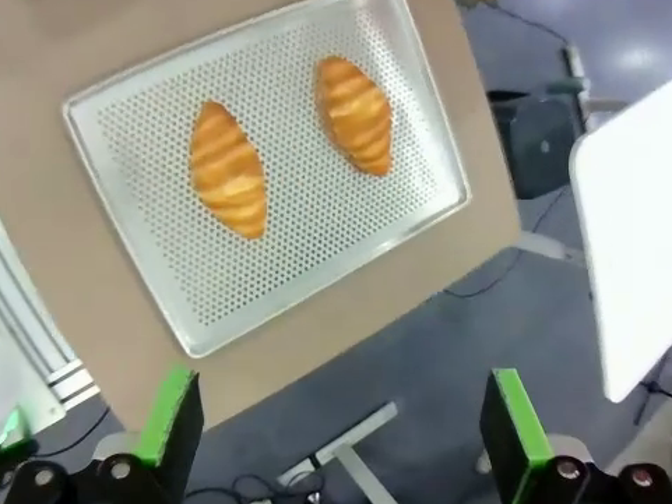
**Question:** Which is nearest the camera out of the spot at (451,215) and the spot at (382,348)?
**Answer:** spot at (451,215)

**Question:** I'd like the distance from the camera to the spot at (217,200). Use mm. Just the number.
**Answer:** 488

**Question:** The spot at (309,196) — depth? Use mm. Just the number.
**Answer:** 570

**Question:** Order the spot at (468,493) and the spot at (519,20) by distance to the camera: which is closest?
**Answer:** spot at (519,20)

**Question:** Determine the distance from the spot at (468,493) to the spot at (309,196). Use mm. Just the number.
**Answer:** 2096

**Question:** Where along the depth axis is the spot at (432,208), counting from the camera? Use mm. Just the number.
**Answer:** 641

